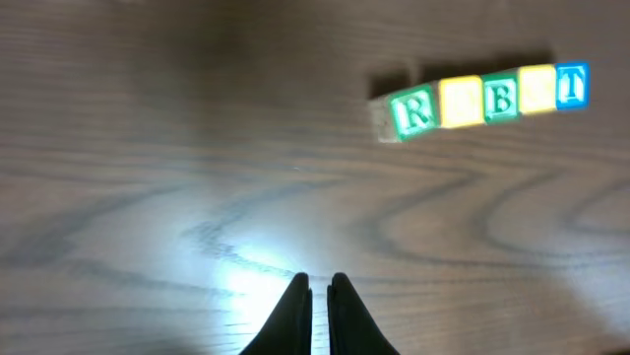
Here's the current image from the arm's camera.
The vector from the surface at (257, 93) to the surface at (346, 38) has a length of 6.9cm.
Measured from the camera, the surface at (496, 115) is 21.2cm away.
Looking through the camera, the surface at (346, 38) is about 20.9cm away.
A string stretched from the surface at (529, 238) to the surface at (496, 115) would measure 12.9cm.
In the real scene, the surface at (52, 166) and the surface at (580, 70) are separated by 34.5cm, point to point.
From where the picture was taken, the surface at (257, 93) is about 20.0cm away.
